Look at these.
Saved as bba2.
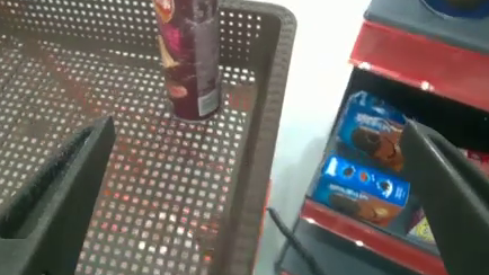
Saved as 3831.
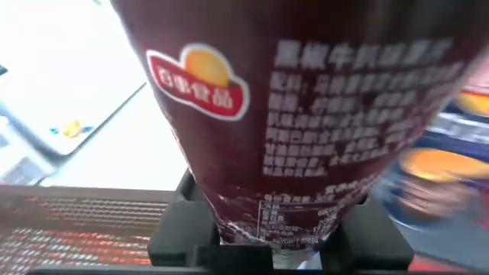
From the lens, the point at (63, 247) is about 39 cm away.
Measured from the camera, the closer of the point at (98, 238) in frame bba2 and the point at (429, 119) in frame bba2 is the point at (98, 238) in frame bba2.
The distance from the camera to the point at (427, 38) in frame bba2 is 32 cm.
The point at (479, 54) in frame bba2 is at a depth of 31 cm.
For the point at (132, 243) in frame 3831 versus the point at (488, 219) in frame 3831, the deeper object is the point at (132, 243) in frame 3831.
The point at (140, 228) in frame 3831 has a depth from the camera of 38 cm.
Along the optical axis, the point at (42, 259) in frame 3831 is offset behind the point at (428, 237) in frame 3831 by 16 cm.
